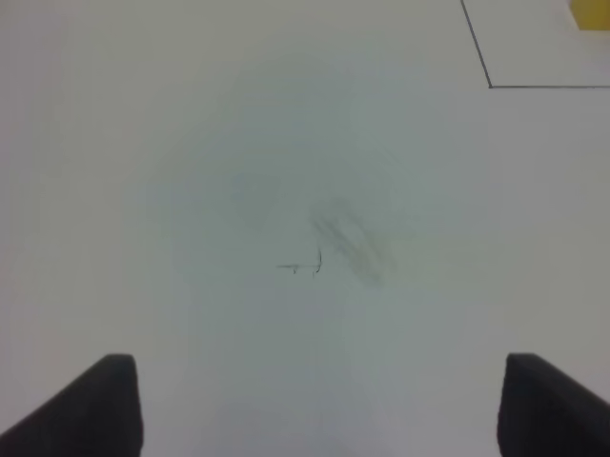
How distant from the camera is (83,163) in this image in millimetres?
448

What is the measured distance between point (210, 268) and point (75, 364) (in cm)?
10.2

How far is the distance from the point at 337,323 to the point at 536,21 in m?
0.37

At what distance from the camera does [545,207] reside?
1.422 feet

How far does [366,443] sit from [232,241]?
0.16 meters

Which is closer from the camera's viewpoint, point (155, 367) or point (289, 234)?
point (155, 367)

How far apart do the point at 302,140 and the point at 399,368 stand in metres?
0.20

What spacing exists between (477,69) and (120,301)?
357mm

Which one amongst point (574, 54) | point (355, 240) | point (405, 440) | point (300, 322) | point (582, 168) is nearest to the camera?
point (405, 440)

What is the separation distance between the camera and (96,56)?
51.6 centimetres

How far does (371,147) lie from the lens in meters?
0.46

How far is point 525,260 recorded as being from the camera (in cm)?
40.8

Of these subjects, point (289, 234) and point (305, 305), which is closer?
point (305, 305)

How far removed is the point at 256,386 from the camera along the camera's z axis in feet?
1.16

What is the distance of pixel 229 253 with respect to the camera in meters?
0.41

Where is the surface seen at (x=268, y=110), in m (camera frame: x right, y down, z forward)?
(-0.030, -0.095, 0.483)

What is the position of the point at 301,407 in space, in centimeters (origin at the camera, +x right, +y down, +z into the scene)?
(-0.1, 10.9, 34.8)

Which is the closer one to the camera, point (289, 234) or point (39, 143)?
point (289, 234)

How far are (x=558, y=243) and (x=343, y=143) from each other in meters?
0.18

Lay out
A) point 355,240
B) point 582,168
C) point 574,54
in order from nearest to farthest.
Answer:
point 355,240, point 582,168, point 574,54

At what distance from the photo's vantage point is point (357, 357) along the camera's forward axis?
366 mm

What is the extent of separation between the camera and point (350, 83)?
0.50m

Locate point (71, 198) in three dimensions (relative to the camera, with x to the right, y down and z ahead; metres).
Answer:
(-0.171, -0.020, 0.430)
